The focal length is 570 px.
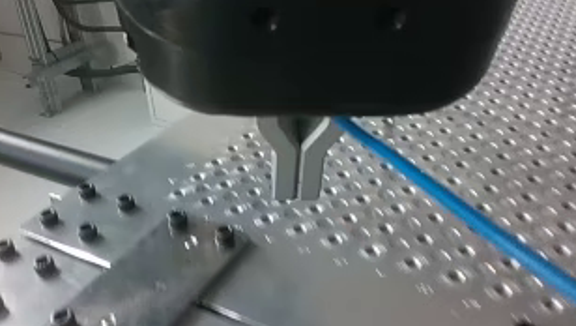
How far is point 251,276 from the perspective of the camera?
271 millimetres

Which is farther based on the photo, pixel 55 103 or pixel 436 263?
pixel 55 103

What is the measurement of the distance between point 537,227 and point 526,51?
269 millimetres

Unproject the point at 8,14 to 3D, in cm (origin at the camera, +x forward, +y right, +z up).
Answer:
(235.3, -118.5, 63.1)

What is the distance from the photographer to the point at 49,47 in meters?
2.02

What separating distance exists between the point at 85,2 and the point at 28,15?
20.6 cm

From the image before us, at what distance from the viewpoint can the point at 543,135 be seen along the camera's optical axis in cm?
38.2

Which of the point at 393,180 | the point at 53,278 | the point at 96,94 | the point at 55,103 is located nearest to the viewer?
the point at 53,278

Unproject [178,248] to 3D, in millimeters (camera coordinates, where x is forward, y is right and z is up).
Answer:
(284, -55, -43)

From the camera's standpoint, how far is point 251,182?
1.130 ft

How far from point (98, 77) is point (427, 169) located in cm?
203.2

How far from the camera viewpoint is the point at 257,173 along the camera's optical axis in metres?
0.35

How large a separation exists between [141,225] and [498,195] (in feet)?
0.65

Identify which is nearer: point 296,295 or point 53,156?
point 296,295

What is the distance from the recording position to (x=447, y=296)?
0.26 m

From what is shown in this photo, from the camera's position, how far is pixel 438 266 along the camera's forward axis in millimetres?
274

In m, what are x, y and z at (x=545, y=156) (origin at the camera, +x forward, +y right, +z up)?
(0.360, 0.157, 0.004)

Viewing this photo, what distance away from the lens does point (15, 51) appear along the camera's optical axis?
2.45m

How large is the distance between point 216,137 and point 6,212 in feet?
4.41

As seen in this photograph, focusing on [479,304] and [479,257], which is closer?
[479,304]

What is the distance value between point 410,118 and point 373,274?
16.9cm

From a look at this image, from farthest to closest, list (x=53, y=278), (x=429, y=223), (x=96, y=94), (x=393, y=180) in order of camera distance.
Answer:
(x=96, y=94) → (x=393, y=180) → (x=429, y=223) → (x=53, y=278)

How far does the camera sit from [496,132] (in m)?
0.39
